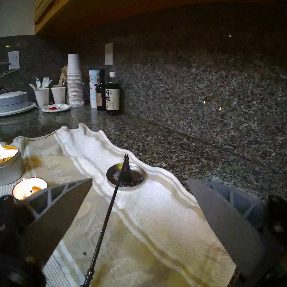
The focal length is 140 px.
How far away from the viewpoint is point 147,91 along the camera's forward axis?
60.5cm

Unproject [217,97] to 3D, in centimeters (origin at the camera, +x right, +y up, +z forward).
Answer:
(23.3, 14.5, 42.6)

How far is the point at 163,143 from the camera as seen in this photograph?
467 millimetres

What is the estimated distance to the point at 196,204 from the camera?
9.78 inches

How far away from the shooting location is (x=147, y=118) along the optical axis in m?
0.649

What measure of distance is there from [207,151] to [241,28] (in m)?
0.376

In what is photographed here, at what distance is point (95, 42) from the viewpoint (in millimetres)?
741

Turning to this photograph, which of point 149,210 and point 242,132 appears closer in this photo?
point 149,210

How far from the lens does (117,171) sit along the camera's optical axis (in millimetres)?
305

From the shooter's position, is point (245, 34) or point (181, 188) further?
point (245, 34)

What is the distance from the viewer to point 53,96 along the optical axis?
800mm

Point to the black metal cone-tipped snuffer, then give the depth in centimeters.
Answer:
(108, 212), 21.0 centimeters

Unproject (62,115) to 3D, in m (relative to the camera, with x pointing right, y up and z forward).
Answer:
(-0.396, 0.140, 0.657)

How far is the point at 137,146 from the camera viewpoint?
0.434m

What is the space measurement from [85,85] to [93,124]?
0.447 metres

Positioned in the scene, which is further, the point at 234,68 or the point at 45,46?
the point at 45,46

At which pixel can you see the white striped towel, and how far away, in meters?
(158, 210), 0.232 meters

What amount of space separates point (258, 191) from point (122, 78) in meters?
0.698

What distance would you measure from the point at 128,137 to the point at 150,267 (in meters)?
0.381
